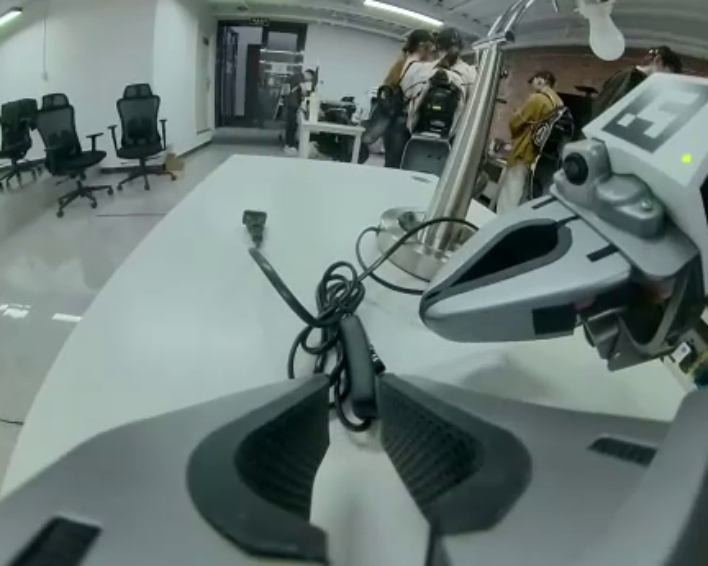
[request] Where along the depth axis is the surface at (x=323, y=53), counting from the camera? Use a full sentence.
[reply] From the lens, the surface at (x=323, y=53) is about 3.408 metres away.
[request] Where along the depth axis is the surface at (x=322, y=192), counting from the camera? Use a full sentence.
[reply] From the lens, the surface at (x=322, y=192) is about 0.415 metres away.
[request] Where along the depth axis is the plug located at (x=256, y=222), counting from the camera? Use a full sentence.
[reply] From the lens, the plug located at (x=256, y=222) is about 0.259 metres away.
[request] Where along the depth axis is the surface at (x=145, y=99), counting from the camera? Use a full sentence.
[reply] From the lens, the surface at (x=145, y=99) is about 1.783 metres away.
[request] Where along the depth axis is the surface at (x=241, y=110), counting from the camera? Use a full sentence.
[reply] From the lens, the surface at (x=241, y=110) is about 4.128 metres away.
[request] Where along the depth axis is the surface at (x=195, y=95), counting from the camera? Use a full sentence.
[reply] From the lens, the surface at (x=195, y=95) is about 3.020 metres away.
